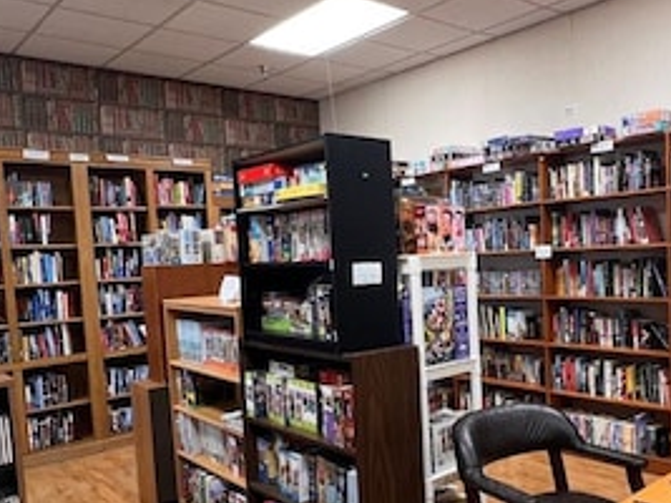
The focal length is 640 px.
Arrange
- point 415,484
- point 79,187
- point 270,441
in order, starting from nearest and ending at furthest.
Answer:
1. point 415,484
2. point 270,441
3. point 79,187

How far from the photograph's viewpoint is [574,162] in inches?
174

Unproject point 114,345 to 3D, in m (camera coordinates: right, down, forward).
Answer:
(-1.84, 0.84, 5.91)

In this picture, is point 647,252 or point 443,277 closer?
point 443,277

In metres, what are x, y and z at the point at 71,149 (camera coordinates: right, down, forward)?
(-2.18, -0.85, 6.07)

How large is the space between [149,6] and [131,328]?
8.93ft

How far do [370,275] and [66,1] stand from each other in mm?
3209

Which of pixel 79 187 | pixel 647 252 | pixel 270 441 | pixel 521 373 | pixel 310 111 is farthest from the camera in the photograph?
pixel 310 111

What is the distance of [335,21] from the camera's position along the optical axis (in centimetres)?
493

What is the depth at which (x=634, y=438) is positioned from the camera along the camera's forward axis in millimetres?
3857

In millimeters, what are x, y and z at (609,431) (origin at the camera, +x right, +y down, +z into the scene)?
(1898, 1238, 4062)

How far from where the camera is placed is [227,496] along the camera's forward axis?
11.6ft

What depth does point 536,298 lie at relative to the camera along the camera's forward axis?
4.66 metres

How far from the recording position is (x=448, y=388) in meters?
3.04

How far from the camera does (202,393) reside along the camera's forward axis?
3.98 meters

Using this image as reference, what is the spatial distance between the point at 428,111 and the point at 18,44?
10.8ft

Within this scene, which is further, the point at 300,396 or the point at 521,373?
the point at 521,373

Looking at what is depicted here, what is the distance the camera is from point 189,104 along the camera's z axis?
6.65 meters

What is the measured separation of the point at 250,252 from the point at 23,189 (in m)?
3.27

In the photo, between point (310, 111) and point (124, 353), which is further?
point (310, 111)

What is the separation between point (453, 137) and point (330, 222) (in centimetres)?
357

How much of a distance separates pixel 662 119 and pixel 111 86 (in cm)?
472

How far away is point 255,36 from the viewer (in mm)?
5240
